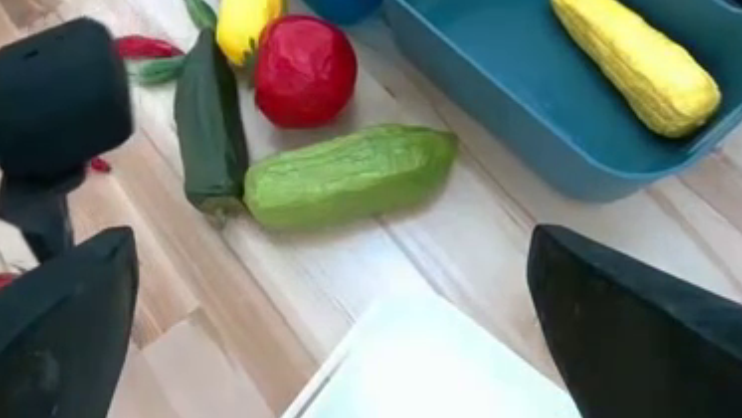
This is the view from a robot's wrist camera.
Question: How broad is the dark zucchini near (207,96)?
Answer: 0.041 metres.

Question: Would the red fruit near (303,66) go between two walls 0.084 metres apart?
Answer: Yes.

Question: What's the z-distance of the red fruit near (303,66) from the camera?
Answer: 0.374 metres.

Question: Find the distance between the dark zucchini near (207,96) and the camera.
Answer: 0.412 metres.

